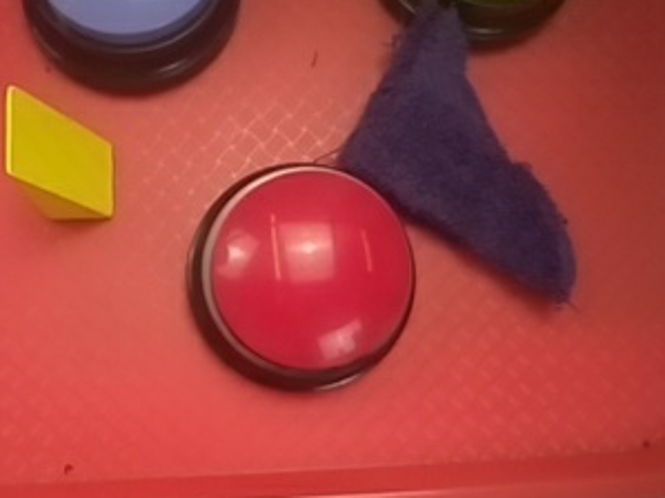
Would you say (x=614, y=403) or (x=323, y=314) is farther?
(x=614, y=403)

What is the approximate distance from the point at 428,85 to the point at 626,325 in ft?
0.415

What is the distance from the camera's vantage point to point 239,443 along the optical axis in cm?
27.9

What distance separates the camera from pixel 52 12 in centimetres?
27.4

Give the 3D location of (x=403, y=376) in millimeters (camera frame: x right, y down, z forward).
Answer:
(29, 50, 295)

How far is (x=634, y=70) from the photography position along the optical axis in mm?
341

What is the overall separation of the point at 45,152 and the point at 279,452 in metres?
0.141

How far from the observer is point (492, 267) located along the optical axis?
0.310m

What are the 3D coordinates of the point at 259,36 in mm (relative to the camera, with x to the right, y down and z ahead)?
(-30, -87, 312)

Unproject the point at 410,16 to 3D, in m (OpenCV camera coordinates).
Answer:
(0.031, -0.092, 0.314)

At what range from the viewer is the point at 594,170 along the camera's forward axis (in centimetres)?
32.7

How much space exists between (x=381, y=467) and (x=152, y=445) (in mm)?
90

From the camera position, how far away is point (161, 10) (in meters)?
0.273

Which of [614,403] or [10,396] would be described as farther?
[614,403]

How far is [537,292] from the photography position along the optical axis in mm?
311

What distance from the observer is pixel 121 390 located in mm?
275

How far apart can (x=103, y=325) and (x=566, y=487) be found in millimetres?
191

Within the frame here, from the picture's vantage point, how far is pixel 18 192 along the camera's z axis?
28.4 cm

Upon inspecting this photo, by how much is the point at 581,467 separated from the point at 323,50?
7.77 inches

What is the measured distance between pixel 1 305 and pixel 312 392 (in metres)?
0.128
